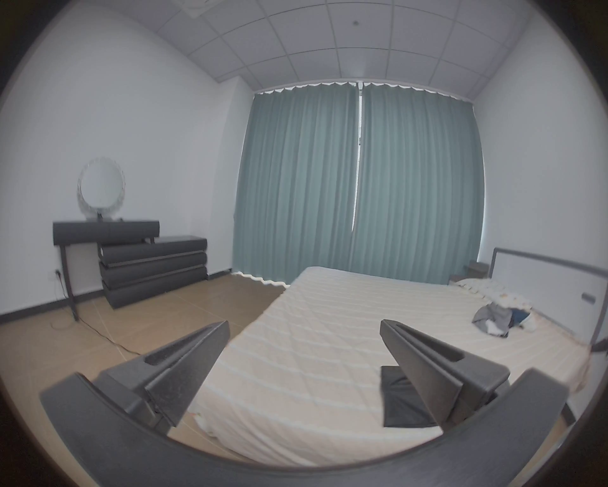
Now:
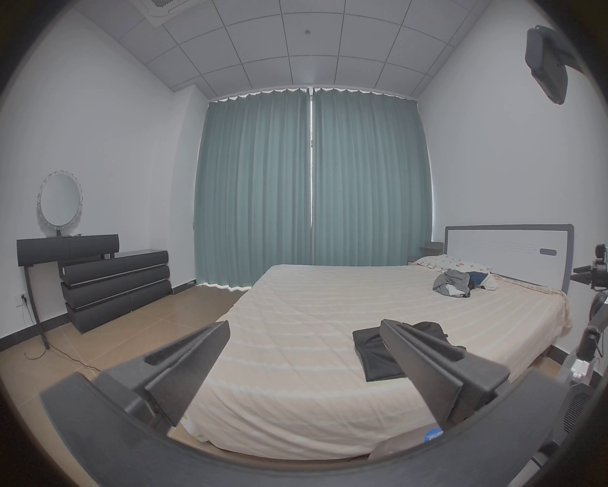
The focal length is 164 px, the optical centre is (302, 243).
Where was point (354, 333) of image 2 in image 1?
[382, 369]
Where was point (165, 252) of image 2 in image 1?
[204, 240]
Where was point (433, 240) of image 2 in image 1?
[479, 260]
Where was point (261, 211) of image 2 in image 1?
[302, 208]
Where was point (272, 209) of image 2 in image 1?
[314, 207]
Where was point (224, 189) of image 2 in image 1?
[267, 183]
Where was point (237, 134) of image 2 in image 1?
[282, 128]
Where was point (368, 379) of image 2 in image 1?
[385, 425]
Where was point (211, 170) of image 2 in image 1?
[255, 163]
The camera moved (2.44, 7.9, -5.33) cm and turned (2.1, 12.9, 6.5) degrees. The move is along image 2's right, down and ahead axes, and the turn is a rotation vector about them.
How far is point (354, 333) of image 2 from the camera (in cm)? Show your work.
In image 1: (382, 369)
Lens distortion: too large to triangulate
Depth ≈ 48.5 cm
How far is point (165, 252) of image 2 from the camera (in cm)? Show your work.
In image 1: (204, 240)
Lens distortion: too large to triangulate
Depth ≈ 160.9 cm
